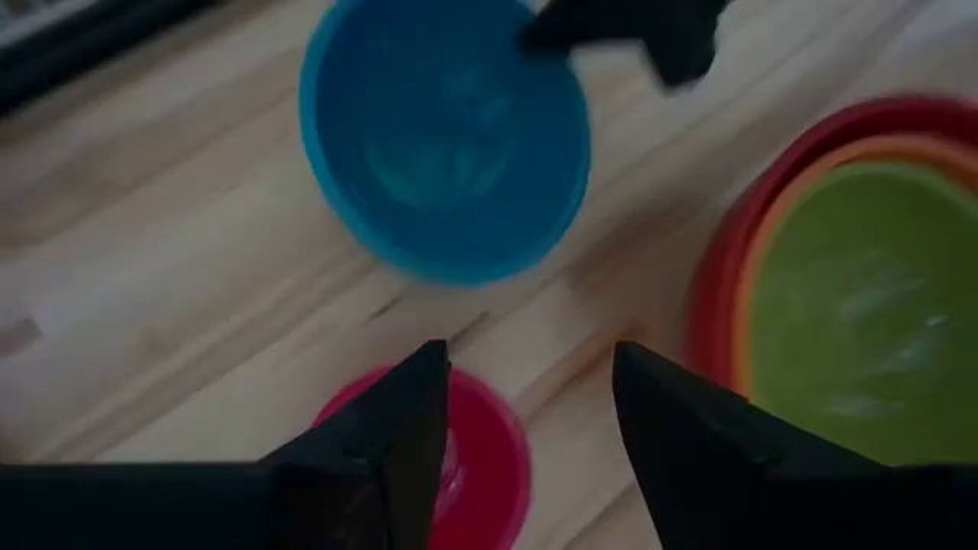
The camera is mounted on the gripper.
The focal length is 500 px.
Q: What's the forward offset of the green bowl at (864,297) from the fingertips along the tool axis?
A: 19.3 centimeters
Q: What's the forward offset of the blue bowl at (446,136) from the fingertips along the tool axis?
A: 20.6 centimeters
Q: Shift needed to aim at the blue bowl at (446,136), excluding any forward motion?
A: 3.8 centimeters left; 3.5 centimeters up
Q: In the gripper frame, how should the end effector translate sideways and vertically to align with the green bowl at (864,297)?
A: 22.5 centimeters right; 6.1 centimeters down
